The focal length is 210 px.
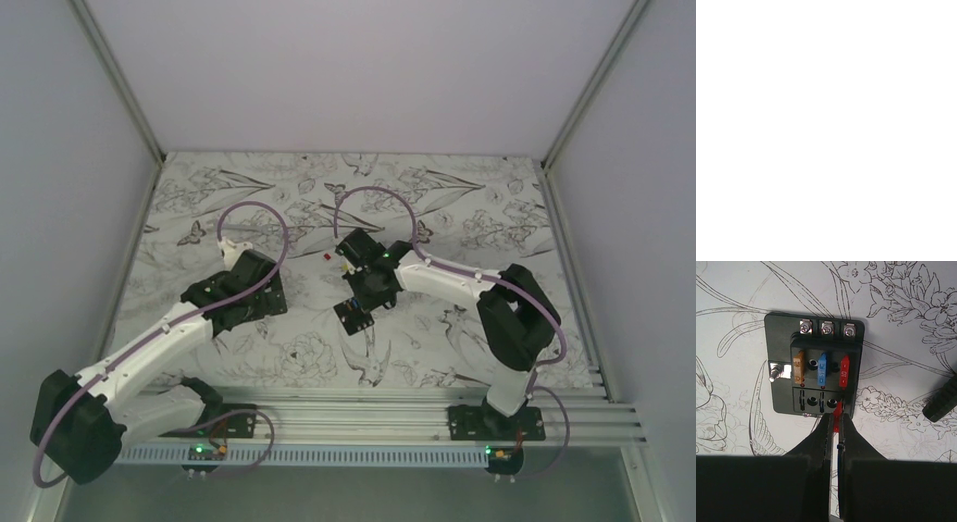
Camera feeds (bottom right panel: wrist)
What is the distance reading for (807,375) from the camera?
6.23 inches

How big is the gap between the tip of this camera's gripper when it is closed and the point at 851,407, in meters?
0.027

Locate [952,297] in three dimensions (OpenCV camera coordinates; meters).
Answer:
(0.080, -0.060, 0.130)

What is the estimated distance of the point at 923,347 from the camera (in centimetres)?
14.9

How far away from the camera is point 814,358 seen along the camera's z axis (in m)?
0.149

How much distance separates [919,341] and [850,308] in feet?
0.177

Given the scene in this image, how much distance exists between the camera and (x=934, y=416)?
156 millimetres

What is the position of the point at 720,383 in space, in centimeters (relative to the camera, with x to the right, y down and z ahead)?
(-9.3, -0.7, 19.2)

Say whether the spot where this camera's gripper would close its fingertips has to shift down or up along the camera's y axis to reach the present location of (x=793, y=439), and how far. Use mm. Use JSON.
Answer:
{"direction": "down", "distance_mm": 30}

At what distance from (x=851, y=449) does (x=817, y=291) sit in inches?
4.21

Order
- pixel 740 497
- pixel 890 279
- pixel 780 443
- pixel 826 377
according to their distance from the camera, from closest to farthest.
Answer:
pixel 740 497 < pixel 890 279 < pixel 826 377 < pixel 780 443

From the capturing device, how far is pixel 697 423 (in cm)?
22.2

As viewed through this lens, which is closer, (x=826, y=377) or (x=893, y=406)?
(x=826, y=377)

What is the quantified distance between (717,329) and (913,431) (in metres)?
0.184

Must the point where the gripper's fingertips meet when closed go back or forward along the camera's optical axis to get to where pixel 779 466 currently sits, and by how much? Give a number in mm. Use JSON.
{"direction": "back", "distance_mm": 116}

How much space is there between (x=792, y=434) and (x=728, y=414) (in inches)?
2.51

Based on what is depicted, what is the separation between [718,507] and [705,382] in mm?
190

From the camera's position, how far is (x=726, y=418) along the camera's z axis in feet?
0.699

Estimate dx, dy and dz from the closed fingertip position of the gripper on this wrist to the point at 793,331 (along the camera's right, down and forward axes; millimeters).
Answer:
(-26, -62, 3)

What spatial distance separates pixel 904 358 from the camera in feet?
0.511

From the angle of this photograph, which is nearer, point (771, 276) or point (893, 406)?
point (771, 276)

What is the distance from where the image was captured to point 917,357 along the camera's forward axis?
0.154 m

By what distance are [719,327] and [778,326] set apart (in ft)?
0.158

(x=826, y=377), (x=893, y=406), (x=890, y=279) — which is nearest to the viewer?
(x=890, y=279)

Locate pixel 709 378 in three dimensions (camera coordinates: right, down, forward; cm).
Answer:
(-10.2, -1.2, 19.1)

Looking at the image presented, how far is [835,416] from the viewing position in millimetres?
136
